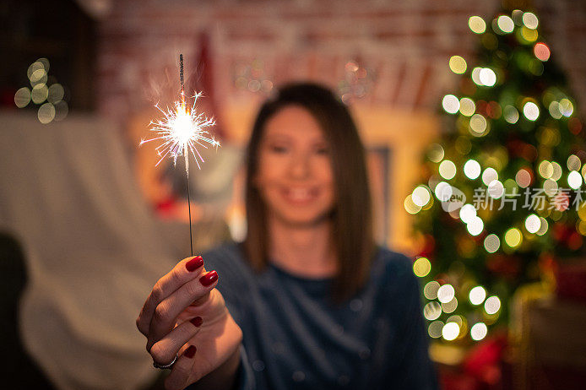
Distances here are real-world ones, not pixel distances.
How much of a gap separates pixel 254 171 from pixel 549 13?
2363 mm

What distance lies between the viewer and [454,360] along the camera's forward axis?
211 cm

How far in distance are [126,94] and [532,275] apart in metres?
2.41

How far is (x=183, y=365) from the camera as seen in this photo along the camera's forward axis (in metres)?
0.42

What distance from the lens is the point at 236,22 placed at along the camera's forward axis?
116 inches

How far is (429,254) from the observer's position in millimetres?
2226

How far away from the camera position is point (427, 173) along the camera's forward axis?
2.22 metres

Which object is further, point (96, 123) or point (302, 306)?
point (96, 123)

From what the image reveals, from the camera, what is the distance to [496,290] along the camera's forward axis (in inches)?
82.6

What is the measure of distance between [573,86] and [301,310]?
2.41 m

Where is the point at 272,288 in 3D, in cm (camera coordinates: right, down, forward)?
(-3, 15, 82)

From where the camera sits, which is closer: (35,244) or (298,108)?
(298,108)

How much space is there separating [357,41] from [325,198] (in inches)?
88.2

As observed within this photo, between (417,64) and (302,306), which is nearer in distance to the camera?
(302,306)

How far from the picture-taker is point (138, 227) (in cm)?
225

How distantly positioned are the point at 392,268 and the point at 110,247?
60.1 inches

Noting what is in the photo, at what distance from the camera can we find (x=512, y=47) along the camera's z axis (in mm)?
2061

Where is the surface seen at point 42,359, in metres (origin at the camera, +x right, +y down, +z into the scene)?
(-0.70, 0.46, 1.44)

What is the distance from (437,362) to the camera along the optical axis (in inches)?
84.4

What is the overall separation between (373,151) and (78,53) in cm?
184

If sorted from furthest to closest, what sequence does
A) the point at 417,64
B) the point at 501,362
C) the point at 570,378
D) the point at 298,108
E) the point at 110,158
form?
the point at 417,64 > the point at 110,158 > the point at 501,362 > the point at 570,378 > the point at 298,108

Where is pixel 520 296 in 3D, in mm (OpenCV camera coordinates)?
(714, 319, 1632)

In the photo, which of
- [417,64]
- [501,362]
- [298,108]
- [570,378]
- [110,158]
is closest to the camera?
[298,108]
